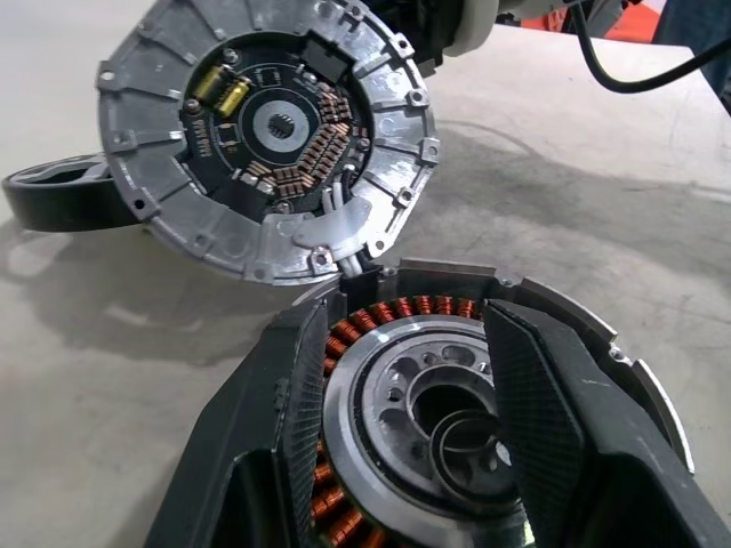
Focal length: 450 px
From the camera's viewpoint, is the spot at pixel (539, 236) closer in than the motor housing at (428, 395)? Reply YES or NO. NO
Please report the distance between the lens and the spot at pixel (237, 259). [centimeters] 12.2
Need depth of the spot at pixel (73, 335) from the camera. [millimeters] 155
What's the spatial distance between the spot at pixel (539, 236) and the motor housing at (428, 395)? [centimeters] 14.5
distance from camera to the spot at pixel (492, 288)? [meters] 0.149
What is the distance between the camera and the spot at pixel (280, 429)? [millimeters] 62
